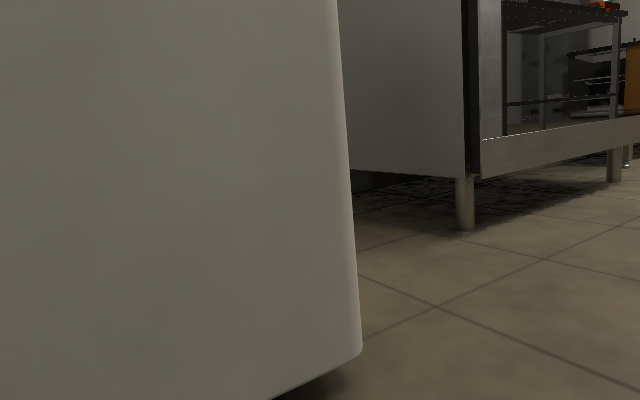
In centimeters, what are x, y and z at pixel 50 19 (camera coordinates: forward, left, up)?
(27.7, 17.7, 11.8)

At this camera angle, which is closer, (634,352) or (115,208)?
(115,208)

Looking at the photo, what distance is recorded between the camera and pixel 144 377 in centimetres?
33.6

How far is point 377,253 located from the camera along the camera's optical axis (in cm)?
92.8

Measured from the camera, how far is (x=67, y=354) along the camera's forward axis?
11.97 inches

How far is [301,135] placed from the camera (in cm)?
38.9

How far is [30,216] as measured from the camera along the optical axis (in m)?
0.28

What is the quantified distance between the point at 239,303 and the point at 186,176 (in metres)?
0.12

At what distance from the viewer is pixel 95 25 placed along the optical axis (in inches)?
11.45

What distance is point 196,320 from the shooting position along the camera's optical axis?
0.35 metres

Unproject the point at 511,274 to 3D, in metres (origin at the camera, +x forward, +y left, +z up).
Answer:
(0.751, -0.340, -0.132)

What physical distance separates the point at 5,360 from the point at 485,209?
46.34 inches

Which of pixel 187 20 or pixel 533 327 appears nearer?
pixel 187 20

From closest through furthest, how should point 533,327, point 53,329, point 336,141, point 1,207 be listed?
point 1,207 < point 53,329 < point 336,141 < point 533,327

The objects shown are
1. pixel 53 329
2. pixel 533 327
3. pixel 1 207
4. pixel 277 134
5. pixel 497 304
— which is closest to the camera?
pixel 1 207

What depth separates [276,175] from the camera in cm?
37.9

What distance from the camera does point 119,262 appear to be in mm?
316

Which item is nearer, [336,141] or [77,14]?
[77,14]

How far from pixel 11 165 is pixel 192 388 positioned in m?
0.22

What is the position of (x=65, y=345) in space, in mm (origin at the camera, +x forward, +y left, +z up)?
(303, 182, -104)

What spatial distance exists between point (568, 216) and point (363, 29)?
0.73 m

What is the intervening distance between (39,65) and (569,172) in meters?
1.87

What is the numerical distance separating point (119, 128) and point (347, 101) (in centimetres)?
101.0
